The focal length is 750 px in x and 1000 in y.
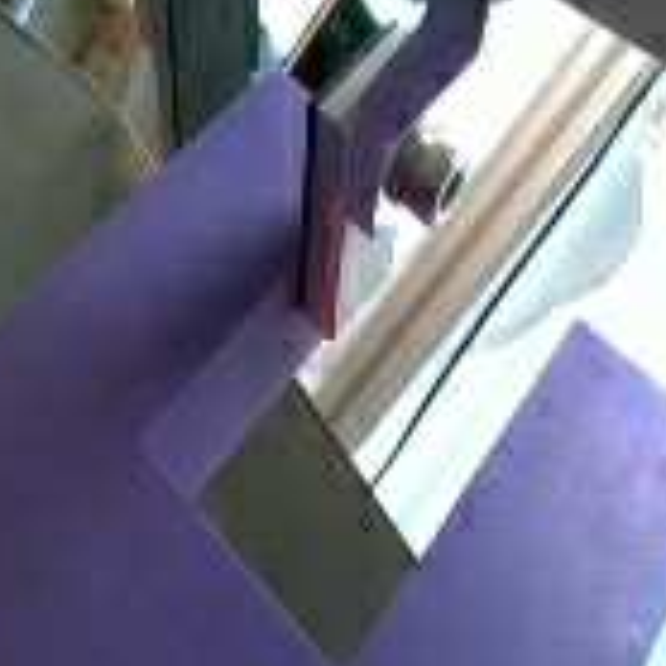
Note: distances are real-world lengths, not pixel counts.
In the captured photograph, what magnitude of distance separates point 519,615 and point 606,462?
0.084 ft

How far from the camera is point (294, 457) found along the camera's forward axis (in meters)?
0.531

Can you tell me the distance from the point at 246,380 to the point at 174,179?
0.031 m

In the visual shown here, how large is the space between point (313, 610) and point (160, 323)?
41.0cm

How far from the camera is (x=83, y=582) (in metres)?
0.101

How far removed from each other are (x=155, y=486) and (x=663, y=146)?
21.60 inches

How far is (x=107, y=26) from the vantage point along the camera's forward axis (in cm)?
276.0

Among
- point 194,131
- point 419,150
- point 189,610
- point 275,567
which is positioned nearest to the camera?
point 189,610

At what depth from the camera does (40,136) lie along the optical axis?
1.739ft

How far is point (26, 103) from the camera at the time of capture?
0.515 metres

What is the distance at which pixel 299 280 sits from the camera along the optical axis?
13.3 cm

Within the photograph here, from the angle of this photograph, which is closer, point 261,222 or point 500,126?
point 261,222

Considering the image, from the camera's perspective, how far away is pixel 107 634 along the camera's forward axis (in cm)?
9.8

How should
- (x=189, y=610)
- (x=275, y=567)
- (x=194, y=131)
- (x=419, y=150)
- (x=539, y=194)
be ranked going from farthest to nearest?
(x=539, y=194), (x=275, y=567), (x=194, y=131), (x=419, y=150), (x=189, y=610)

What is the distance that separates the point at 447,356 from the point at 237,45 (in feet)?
1.572

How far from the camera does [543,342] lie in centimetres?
61.2

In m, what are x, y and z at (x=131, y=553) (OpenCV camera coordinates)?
(-0.029, 0.024, 0.104)

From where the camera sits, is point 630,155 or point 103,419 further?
point 630,155

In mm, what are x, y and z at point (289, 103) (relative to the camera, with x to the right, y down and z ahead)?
(-9, -34, 149)

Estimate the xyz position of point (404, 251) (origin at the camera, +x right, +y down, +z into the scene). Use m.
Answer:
(0.054, -0.046, 0.591)

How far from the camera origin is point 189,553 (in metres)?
0.105

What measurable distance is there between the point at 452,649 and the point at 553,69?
0.526 meters

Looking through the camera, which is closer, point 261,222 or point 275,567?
point 261,222
